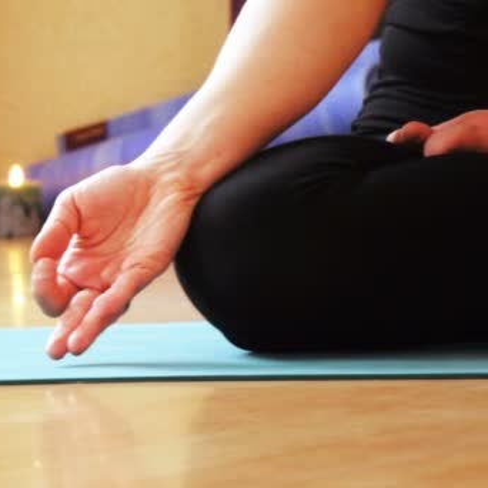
Question: Is the point at (x=181, y=179) more in the foreground than the lit candle located at (x=13, y=206)?
(A) Yes
(B) No
Answer: A

Question: Identify the one closer to the camera: the point at (x=239, y=167) or the point at (x=124, y=50).
(A) the point at (x=239, y=167)
(B) the point at (x=124, y=50)
Answer: A

Question: What depth would a depth sensor at the camera report for the point at (x=16, y=230)?
(A) 10.9 ft
(B) 20.4 ft
Answer: A

Question: In three-dimensional space, how far apart are the point at (x=124, y=50) and the lit candle located at (x=13, y=206)?
(A) 0.5 ft
(B) 4.8 ft
(C) 1.1 ft
(D) 2.3 ft
Answer: C

